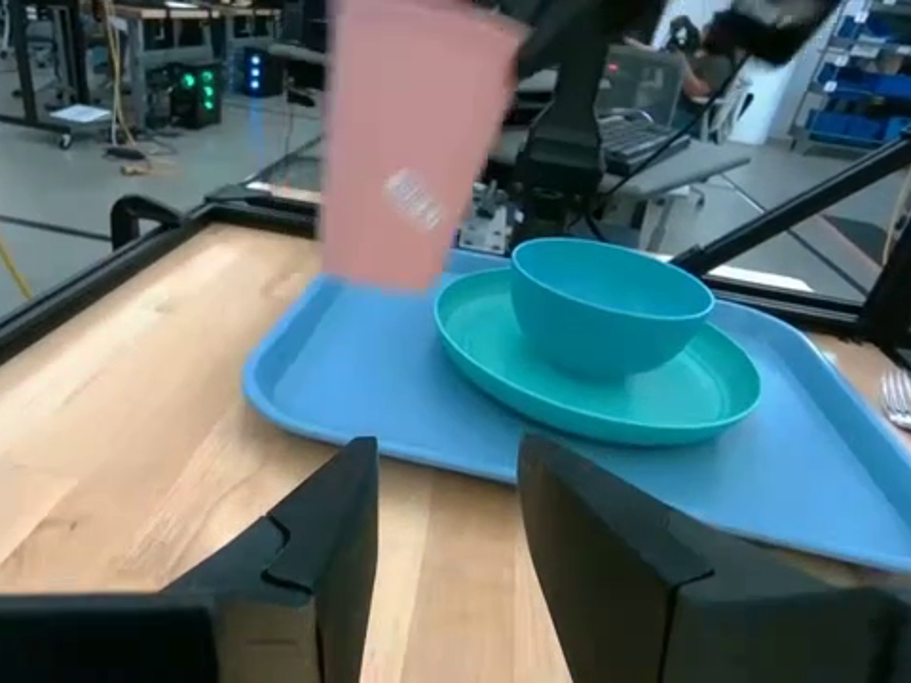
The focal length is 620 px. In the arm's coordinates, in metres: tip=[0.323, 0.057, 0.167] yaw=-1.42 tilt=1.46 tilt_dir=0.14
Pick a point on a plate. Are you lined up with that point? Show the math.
Plate: at (670, 406)
Where the gripper would land, going straight down: below the picture
Offset right in the picture: about 0.221 m
Offset up in the picture: about 0.303 m
Picture right, in the arm's axes = (cos(yaw), sin(yaw)) = (cos(-1.42), sin(-1.42)) = (0.150, -0.989)
Picture up, in the arm's axes = (-sin(yaw), cos(yaw)) = (0.989, 0.150)
Move = offset right * picture right + offset up * picture up = 0.221 * (0.150, -0.989) + 0.303 * (0.989, 0.150) = (0.333, -0.173) m
Target = tip + move = (0.323, 0.057) + (0.333, -0.173) = (0.656, -0.116) m
Length of the move = sqrt(0.333^2 + (-0.173)^2) = 0.375 m
Lined up (within 0.02 m)? 0.375 >= 0.02, so no
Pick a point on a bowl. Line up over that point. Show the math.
Bowl: at (591, 329)
Where the gripper would land, going straight down: below the picture
Offset right in the picture: about 0.144 m
Offset up in the picture: about 0.300 m
Picture right, in the arm's axes = (cos(yaw), sin(yaw)) = (cos(-1.42), sin(-1.42)) = (0.150, -0.989)
Picture up, in the arm's axes = (-sin(yaw), cos(yaw)) = (0.989, 0.150)
Move = offset right * picture right + offset up * picture up = 0.144 * (0.150, -0.989) + 0.300 * (0.989, 0.150) = (0.318, -0.097) m
Target = tip + move = (0.323, 0.057) + (0.318, -0.097) = (0.641, -0.040) m
Length of the move = sqrt(0.318^2 + (-0.097)^2) = 0.332 m
Lined up already (within 0.02 m)? 0.332 >= 0.02, so no
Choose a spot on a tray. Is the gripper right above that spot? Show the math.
Tray: at (809, 482)
Where the gripper would land, going straight down: below the picture
Offset right in the picture: about 0.294 m
Offset up in the picture: about 0.238 m
Picture right, in the arm's axes = (cos(yaw), sin(yaw)) = (cos(-1.42), sin(-1.42)) = (0.150, -0.989)
Picture up, in the arm's axes = (-sin(yaw), cos(yaw)) = (0.989, 0.150)
Move = offset right * picture right + offset up * picture up = 0.294 * (0.150, -0.989) + 0.238 * (0.989, 0.150) = (0.279, -0.255) m
Target = tip + move = (0.323, 0.057) + (0.279, -0.255) = (0.602, -0.198) m
Length of the move = sqrt(0.279^2 + (-0.255)^2) = 0.378 m
Lined up (within 0.02 m)? 0.378 >= 0.02, so no
